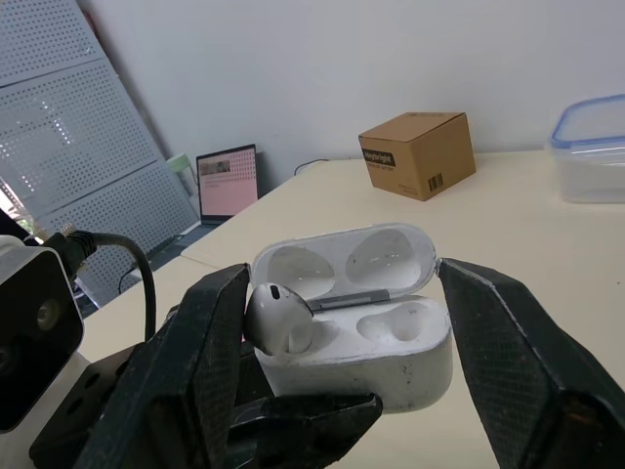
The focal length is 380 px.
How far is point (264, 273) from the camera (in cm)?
11.0
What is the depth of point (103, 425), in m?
0.059
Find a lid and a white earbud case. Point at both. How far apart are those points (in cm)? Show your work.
Lid: at (378, 263), depth ≈ 10.9 cm
White earbud case: at (381, 337), depth ≈ 9.9 cm
Gap in the image plane ≈ 1.9 cm
Depth gap = 10.9 - 9.9 = 1.0 cm
Straight-line distance = sqrt(gap in the image plane^2 + depth gap^2) = sqrt(1.9^2 + 1.0^2) = 2.1 cm
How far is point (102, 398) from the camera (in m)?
0.118
